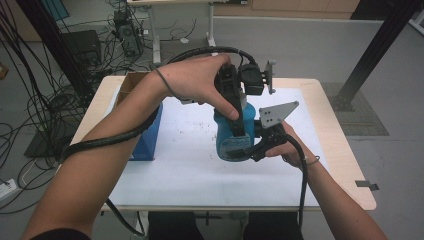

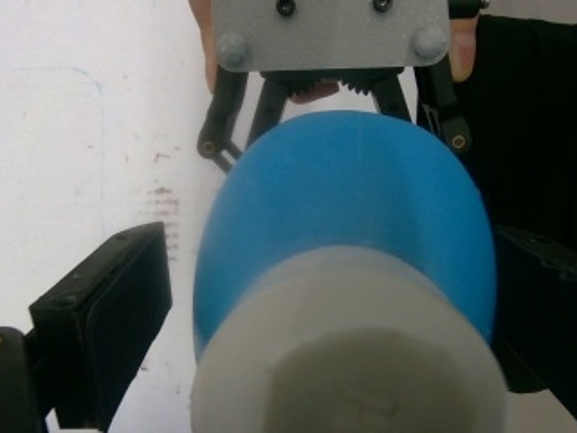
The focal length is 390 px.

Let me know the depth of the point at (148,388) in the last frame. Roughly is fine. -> Maybe 40 centimetres.
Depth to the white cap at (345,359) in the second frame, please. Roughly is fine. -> Somewhere near 6 centimetres.
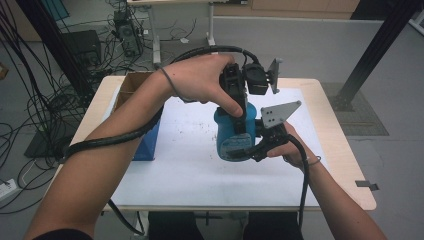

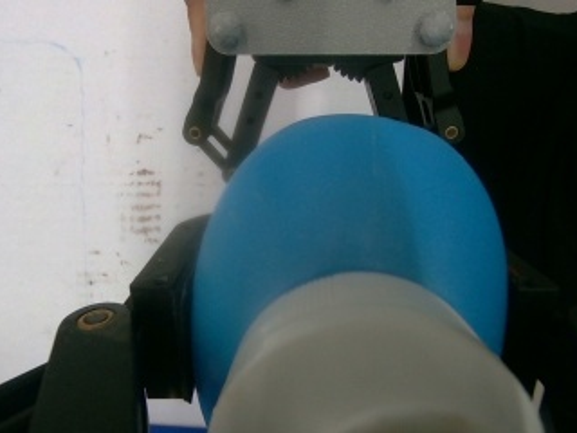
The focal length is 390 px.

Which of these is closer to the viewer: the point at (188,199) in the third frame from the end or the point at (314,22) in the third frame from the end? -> The point at (314,22) in the third frame from the end, I think.
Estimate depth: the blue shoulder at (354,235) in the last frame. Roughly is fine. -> 7 centimetres.
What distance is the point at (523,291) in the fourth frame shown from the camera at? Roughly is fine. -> Maybe 8 centimetres.
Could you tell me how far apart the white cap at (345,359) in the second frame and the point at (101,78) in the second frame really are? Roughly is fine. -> Estimated: 41 centimetres.
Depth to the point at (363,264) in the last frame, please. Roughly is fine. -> It's about 7 centimetres away.
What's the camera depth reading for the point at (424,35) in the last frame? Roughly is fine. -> 14 centimetres from the camera.
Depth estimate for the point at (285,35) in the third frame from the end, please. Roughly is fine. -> Roughly 15 centimetres.
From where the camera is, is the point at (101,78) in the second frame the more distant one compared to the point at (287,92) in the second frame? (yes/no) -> Yes.
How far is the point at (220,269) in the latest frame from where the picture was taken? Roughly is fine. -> Approximately 8 centimetres.
